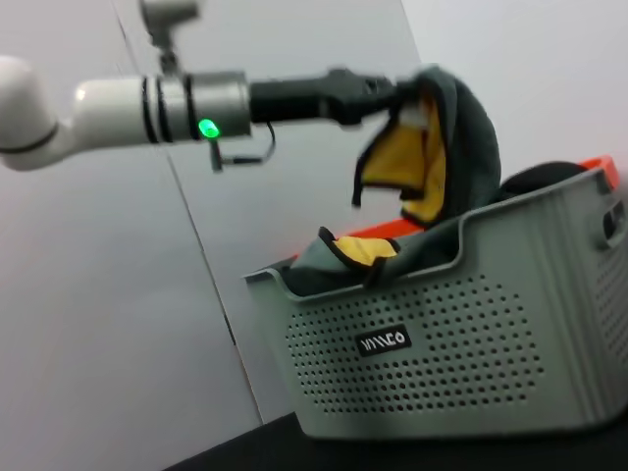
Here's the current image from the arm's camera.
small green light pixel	(208, 130)
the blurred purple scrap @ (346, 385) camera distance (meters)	not in frame
